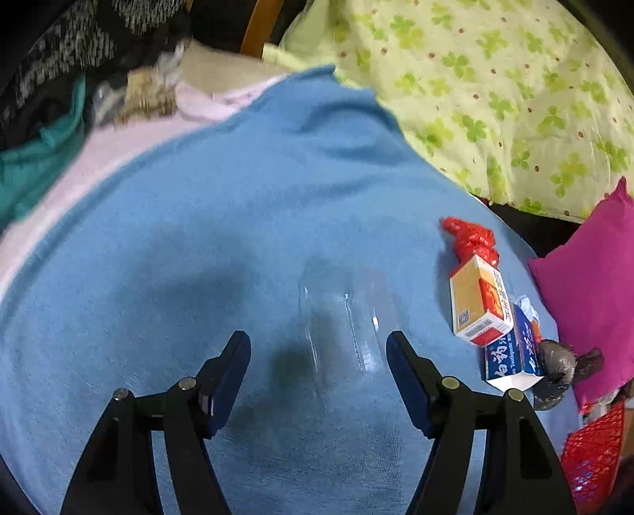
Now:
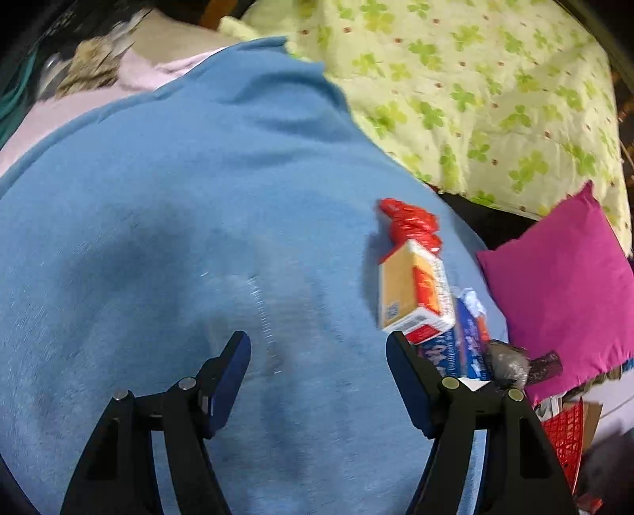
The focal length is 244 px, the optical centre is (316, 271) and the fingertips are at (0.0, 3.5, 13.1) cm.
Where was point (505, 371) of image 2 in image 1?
[556, 366]
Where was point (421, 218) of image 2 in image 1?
[480, 234]
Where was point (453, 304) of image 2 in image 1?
[511, 309]
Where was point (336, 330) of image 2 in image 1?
[418, 337]
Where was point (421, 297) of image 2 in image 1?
[488, 304]
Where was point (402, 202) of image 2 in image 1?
[462, 220]
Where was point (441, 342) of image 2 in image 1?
[503, 343]
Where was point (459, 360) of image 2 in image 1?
[518, 358]
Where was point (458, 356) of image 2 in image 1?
[517, 355]
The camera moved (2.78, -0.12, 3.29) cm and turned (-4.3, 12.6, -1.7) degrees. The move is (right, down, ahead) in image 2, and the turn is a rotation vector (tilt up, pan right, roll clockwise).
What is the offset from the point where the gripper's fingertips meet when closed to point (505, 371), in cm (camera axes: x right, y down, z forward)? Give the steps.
Same point in image 1: (556, 366)
Lens distortion: too large to triangulate
Depth by eye ≈ 14.6 cm
Right of the camera ≈ 16.0 cm
Down from the camera ≈ 8.4 cm
Offset = (right, down, depth) - fingertips = (16.0, 8.4, 14.6) - (0.0, 3.5, 13.1) = (16.0, 4.9, 1.5) cm
Between the fingers? no
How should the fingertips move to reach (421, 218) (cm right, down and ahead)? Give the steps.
Same point in image 1: (480, 234)
Lens distortion: too large to triangulate
Depth by eye ≈ 24.1 cm
Right of the camera ≈ 11.4 cm
Down from the camera ≈ -5.8 cm
Offset = (right, down, depth) - fingertips = (11.4, -5.8, 24.1) - (0.0, 3.5, 13.1) = (11.4, -9.3, 11.0) cm
Between the fingers? no
